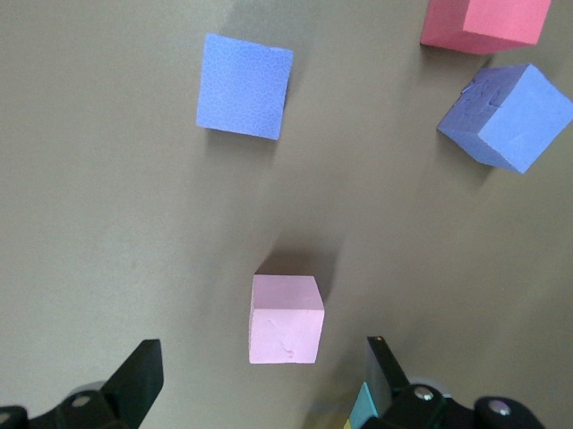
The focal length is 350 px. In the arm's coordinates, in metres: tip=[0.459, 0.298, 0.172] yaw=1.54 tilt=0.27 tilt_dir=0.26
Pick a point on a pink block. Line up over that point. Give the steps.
Pink block: pixel (287, 308)
Where the gripper would land: (259, 211)
Error right in the picture ≈ 0.020 m
Error up in the picture ≈ -0.069 m
Picture right, in the arm's axes = (cos(yaw), sin(yaw)) = (cos(1.54), sin(1.54)) = (0.031, 1.000)
Picture up, in the arm's axes = (-sin(yaw), cos(yaw)) = (-1.000, 0.031)
Move = error right × picture right + error up × picture up = 0.020 × (0.031, 1.000) + (-0.069) × (-1.000, 0.031) = (0.070, 0.018) m
Goal = tip + move = (0.459, 0.298) + (0.070, 0.018) = (0.529, 0.316) m
Distance to move = √(0.070² + 0.018²) = 0.072 m
Lined up before the move (within 0.02 m)? 0.072 ≥ 0.02, so no
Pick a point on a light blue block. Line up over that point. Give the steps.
Light blue block: pixel (243, 73)
Where the gripper would land: (259, 211)
Error right in the picture ≈ -0.007 m
Error up in the picture ≈ 0.120 m
Picture right, in the arm's axes = (cos(yaw), sin(yaw)) = (cos(1.54), sin(1.54)) = (0.031, 1.000)
Picture up, in the arm's axes = (-sin(yaw), cos(yaw)) = (-1.000, 0.031)
Move = error right × picture right + error up × picture up = -0.007 × (0.031, 1.000) + 0.120 × (-1.000, 0.031) = (-0.120, -0.003) m
Goal = tip + move = (0.459, 0.298) + (-0.120, -0.003) = (0.339, 0.295) m
Distance to move = √((-0.120)² + (-0.003)²) = 0.120 m
Lined up before the move (within 0.02 m)? 0.120 ≥ 0.02, so no
